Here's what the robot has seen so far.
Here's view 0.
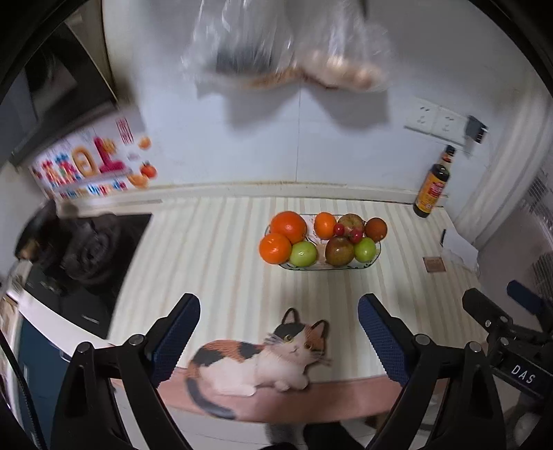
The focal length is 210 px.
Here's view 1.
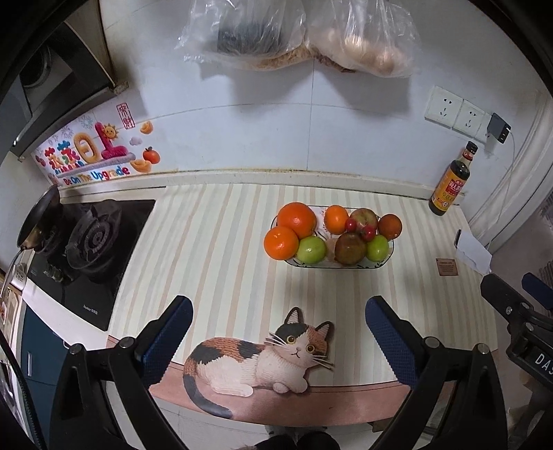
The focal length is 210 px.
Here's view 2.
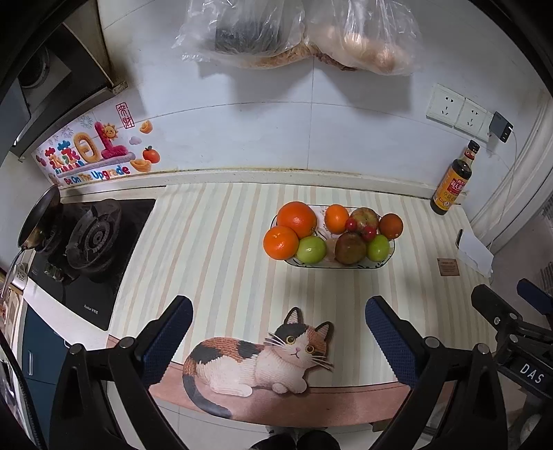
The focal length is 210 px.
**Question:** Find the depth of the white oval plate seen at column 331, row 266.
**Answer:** 16.5 inches.

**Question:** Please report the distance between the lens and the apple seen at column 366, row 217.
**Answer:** 16.0 inches.

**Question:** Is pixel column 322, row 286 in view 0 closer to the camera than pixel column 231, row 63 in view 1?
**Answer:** No.

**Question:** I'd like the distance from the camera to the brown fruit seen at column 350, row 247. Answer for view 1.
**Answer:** 15.1 inches.

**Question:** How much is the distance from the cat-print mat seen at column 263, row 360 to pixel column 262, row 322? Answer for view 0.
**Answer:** 3.0 inches.

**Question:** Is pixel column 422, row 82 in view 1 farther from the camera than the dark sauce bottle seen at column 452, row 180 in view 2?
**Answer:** No.

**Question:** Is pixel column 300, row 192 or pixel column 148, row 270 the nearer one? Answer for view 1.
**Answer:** Pixel column 148, row 270.

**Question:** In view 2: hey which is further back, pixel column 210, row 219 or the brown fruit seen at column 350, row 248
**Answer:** Pixel column 210, row 219.

